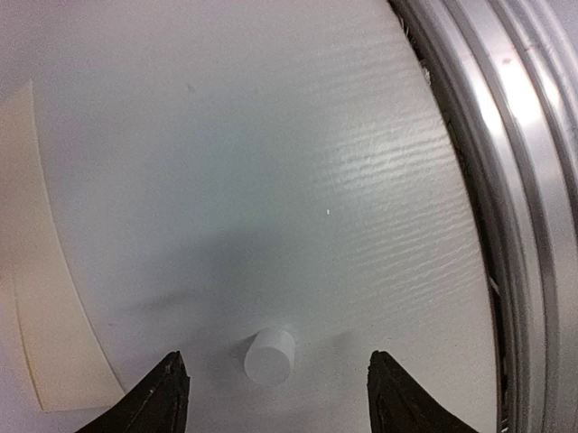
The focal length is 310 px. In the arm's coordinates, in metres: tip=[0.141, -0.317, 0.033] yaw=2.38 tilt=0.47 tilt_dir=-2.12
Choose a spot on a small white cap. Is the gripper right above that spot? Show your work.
Small white cap: pixel (269, 354)
Going straight down, the gripper lands at: (286, 343)
Offset right in the picture: about -0.006 m
Offset up in the picture: about -0.003 m
Picture right, in the arm's axes = (cos(yaw), sin(yaw)) = (cos(2.38), sin(2.38)) = (-0.724, 0.690)
Picture up, in the arm's axes = (-sin(yaw), cos(yaw)) = (-0.690, -0.724)
Move = offset right * picture right + offset up * picture up = -0.006 * (-0.724, 0.690) + (-0.003) * (-0.690, -0.724) = (0.006, -0.002) m
Target = tip + move = (0.141, -0.317) + (0.006, -0.002) = (0.147, -0.319) m
Distance to move = sqrt(0.006^2 + (-0.002)^2) = 0.006 m
Lined up (within 0.02 m)? 0.006 < 0.02, so yes
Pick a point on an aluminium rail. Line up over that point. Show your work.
Aluminium rail: pixel (524, 180)
Going straight down, the gripper lands at: (286, 343)
Offset right in the picture: about 0.106 m
Offset up in the picture: about 0.066 m
Picture right, in the arm's axes = (cos(yaw), sin(yaw)) = (cos(2.38), sin(2.38)) = (-0.724, 0.690)
Picture up, in the arm's axes = (-sin(yaw), cos(yaw)) = (-0.690, -0.724)
Move = offset right * picture right + offset up * picture up = 0.106 * (-0.724, 0.690) + 0.066 * (-0.690, -0.724) = (-0.122, 0.025) m
Target = tip + move = (0.141, -0.317) + (-0.122, 0.025) = (0.019, -0.292) m
Distance to move = sqrt((-0.122)^2 + 0.025^2) = 0.125 m
Lined up to begin with (within 0.02 m)? 0.125 >= 0.02, so no
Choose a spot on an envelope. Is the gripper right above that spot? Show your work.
Envelope: pixel (41, 298)
Going straight down, the gripper lands at: (286, 343)
Offset right in the picture: about -0.146 m
Offset up in the picture: about 0.002 m
Picture right, in the arm's axes = (cos(yaw), sin(yaw)) = (cos(2.38), sin(2.38)) = (-0.724, 0.690)
Picture up, in the arm's axes = (-sin(yaw), cos(yaw)) = (-0.690, -0.724)
Move = offset right * picture right + offset up * picture up = -0.146 * (-0.724, 0.690) + 0.002 * (-0.690, -0.724) = (0.104, -0.102) m
Target = tip + move = (0.141, -0.317) + (0.104, -0.102) = (0.245, -0.419) m
Distance to move = sqrt(0.104^2 + (-0.102)^2) = 0.146 m
Lined up (within 0.02 m)? 0.146 >= 0.02, so no
